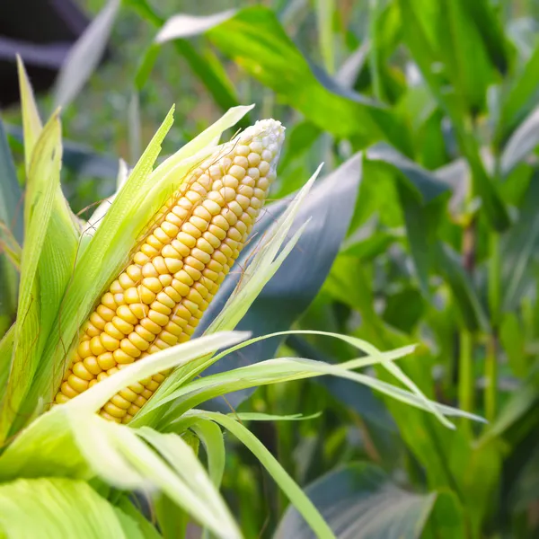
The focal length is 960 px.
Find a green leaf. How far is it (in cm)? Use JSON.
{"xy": [296, 264], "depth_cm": 56.3}
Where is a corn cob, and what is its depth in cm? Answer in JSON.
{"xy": [176, 268], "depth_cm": 45.6}
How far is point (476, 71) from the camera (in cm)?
79.9
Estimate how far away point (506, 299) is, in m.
0.803
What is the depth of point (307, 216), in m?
0.583
